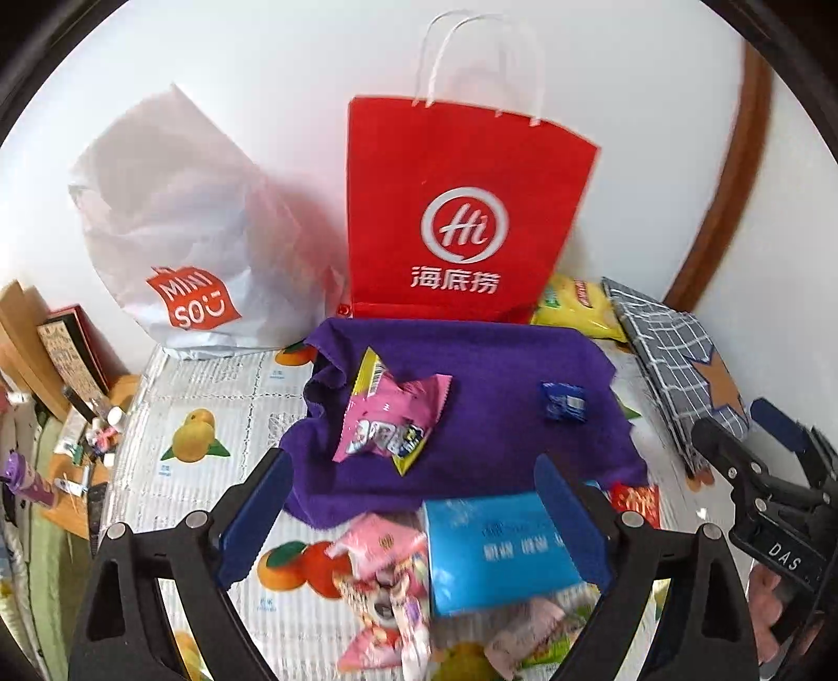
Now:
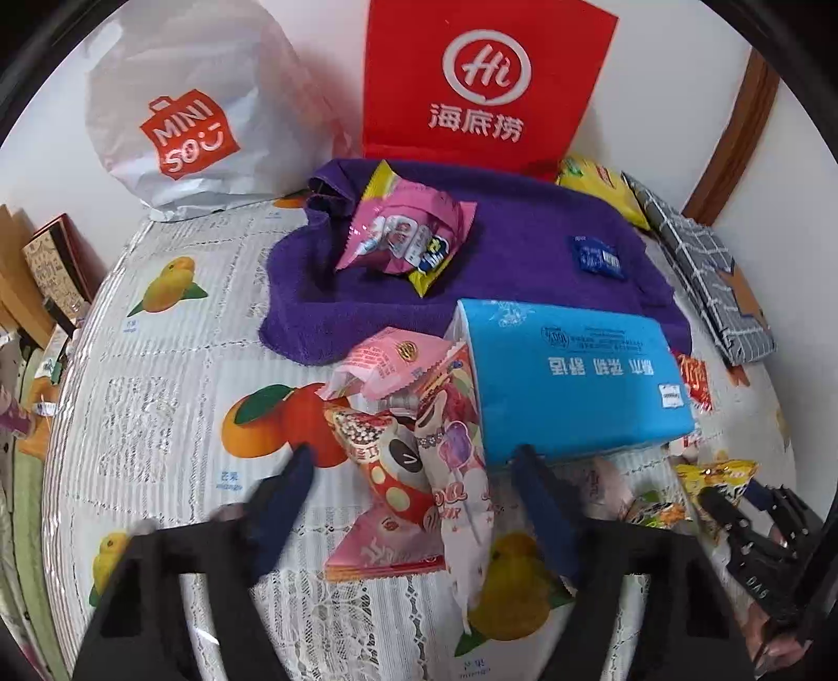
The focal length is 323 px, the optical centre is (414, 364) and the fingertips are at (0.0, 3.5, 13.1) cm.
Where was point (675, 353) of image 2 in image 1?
[623, 492]
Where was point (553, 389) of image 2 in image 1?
[485, 570]
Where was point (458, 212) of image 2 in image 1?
[433, 392]
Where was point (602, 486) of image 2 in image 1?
[532, 613]
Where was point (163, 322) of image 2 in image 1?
[195, 473]
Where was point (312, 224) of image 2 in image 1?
[312, 417]
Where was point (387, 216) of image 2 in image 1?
[371, 421]
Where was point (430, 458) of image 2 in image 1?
[398, 614]
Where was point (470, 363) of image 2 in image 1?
[427, 554]
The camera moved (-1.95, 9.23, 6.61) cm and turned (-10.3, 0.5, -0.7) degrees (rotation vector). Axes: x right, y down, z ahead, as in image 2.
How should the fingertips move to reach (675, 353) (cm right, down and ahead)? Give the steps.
In image 1: (623, 492)
Lens distortion: too large to triangulate
Estimated depth ~ 22.1 cm
Right of the camera ~ 23.7 cm
Down from the camera ~ -1.0 cm
Offset = (right, down, depth) - fingertips = (23.7, -1.0, 22.1) - (0.0, 3.5, 13.1) = (23.7, -4.5, 9.0) cm
Would closing now pinch that exact spot? no
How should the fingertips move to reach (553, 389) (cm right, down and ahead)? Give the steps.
In image 1: (485, 570)
Lens distortion: too large to triangulate
Estimated depth ~ 13.9 cm
Right of the camera ~ 6.4 cm
Down from the camera ~ 1.2 cm
Offset = (right, down, depth) - fingertips = (6.4, 1.2, 13.9) - (0.0, 3.5, 13.1) = (6.4, -2.3, 0.8) cm
Would closing now pinch that exact spot? no
